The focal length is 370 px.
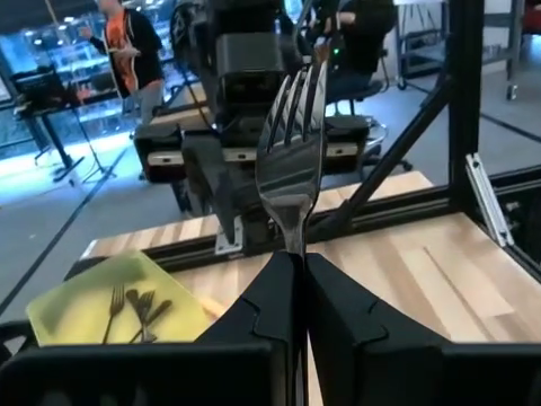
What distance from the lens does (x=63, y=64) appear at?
3729mm

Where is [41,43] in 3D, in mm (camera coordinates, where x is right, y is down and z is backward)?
(-2435, -1692, -3812)

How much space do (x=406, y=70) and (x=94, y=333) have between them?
4062 millimetres

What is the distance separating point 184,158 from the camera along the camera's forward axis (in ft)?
0.881

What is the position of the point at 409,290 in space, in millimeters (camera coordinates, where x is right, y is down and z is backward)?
(192, 121, -506)

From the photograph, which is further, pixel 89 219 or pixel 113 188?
pixel 113 188

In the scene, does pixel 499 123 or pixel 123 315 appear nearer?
pixel 123 315

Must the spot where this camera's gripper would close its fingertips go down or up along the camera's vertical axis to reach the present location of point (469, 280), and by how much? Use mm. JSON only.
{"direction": "down", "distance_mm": 86}

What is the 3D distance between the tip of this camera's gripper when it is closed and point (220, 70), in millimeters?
185

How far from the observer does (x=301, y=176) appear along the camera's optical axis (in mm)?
108

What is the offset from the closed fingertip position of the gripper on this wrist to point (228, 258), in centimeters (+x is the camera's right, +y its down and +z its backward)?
(-8.5, 8.0, -54.5)

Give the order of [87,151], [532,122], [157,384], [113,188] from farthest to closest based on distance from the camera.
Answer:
1. [87,151]
2. [113,188]
3. [532,122]
4. [157,384]

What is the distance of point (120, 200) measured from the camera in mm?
3100

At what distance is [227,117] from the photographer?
270mm

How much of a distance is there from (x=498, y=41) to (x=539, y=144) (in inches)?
59.81

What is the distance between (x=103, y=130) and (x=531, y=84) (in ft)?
14.707

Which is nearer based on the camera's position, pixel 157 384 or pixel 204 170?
pixel 157 384

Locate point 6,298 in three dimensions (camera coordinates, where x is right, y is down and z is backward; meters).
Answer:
(-1.603, 0.577, -2.160)

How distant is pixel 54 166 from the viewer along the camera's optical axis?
4.102 metres

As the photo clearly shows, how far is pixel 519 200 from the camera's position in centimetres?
64.1

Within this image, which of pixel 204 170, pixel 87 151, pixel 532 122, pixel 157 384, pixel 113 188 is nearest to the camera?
pixel 157 384

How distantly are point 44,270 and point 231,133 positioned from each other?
260.0cm

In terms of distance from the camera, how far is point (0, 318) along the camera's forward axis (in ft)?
6.560

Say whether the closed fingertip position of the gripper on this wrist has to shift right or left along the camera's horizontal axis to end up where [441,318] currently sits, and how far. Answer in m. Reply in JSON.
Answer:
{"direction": "right", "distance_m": 0.204}

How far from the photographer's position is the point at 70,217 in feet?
9.801

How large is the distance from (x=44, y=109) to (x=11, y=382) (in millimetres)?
4280

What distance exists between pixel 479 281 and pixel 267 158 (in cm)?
48.8
